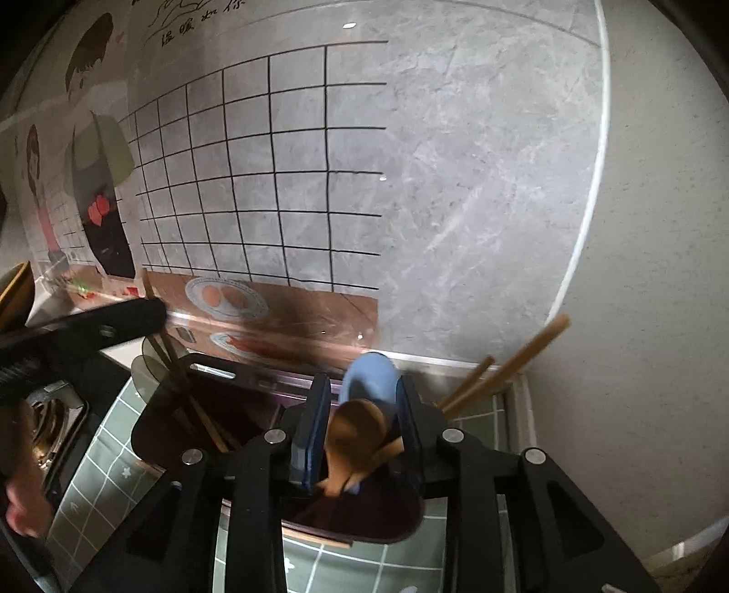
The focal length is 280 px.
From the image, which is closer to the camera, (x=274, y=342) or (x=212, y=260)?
(x=212, y=260)

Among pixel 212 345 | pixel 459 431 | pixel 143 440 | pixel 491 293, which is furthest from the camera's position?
pixel 212 345

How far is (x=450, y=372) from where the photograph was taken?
0.252 m

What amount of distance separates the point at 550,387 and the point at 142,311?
0.904 feet

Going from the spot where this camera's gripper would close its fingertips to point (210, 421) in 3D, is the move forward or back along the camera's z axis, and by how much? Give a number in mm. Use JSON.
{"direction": "forward", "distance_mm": 28}

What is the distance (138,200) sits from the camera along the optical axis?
0.700 ft

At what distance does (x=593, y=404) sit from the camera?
11.9 centimetres

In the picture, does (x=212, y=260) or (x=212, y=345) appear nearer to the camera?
(x=212, y=260)

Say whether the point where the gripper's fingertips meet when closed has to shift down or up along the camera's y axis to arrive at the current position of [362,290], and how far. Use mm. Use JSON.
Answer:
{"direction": "up", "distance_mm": 53}

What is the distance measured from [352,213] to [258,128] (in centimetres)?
9.5

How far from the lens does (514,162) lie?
5.46 inches

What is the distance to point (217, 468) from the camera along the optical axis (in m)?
0.066

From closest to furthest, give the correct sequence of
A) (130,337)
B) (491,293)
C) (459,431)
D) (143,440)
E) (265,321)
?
(459,431)
(130,337)
(143,440)
(491,293)
(265,321)

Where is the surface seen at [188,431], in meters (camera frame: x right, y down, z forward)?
(-0.118, 0.081, 0.150)

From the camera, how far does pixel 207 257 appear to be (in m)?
0.241

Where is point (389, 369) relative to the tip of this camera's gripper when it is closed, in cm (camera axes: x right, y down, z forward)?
(1.4, -0.3, 3.1)

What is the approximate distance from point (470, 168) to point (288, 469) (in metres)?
0.179

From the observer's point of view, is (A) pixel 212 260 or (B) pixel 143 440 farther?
(A) pixel 212 260

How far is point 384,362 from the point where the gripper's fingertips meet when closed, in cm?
3.4

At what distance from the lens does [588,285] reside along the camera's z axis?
5.73 inches

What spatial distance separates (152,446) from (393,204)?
0.756 ft

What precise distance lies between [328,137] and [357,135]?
20 mm

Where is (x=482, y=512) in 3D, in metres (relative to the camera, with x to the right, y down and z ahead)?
(0.027, 0.045, 0.047)

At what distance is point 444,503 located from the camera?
18.9 centimetres

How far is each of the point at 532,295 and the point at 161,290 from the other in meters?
0.403

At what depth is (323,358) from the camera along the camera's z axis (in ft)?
0.897

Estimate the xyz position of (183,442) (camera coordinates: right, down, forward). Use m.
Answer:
(-0.118, 0.087, 0.142)
